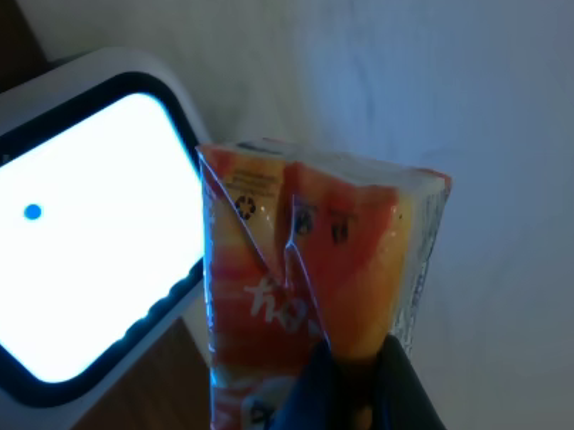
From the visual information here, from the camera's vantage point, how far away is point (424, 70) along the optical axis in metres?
0.166

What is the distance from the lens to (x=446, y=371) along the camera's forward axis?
0.795ft

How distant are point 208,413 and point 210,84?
0.213m

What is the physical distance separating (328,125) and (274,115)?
0.077 ft

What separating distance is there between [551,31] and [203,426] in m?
0.290

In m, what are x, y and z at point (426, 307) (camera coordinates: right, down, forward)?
(0.070, 0.046, 0.224)

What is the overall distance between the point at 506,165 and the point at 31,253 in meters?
0.162

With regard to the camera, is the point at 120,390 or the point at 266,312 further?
the point at 120,390

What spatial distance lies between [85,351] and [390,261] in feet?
0.352

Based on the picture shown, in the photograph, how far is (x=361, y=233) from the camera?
8.1 cm

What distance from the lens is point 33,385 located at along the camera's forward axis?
0.450 ft

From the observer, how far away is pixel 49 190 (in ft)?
0.437

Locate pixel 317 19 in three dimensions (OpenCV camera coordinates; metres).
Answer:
(0.012, -0.073, 0.169)

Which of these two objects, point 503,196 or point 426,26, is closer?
point 426,26

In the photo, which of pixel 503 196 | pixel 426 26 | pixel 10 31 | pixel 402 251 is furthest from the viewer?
pixel 10 31

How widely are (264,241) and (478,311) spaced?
0.530 ft

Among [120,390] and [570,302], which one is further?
[120,390]

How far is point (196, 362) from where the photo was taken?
0.302m

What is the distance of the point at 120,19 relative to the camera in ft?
0.644

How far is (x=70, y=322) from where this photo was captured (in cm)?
14.3

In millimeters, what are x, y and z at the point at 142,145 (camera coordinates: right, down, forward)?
(-44, -22, 151)

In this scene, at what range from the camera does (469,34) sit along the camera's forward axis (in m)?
0.154

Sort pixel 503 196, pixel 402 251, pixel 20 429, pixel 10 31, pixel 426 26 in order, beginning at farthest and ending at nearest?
pixel 10 31 → pixel 503 196 → pixel 426 26 → pixel 20 429 → pixel 402 251
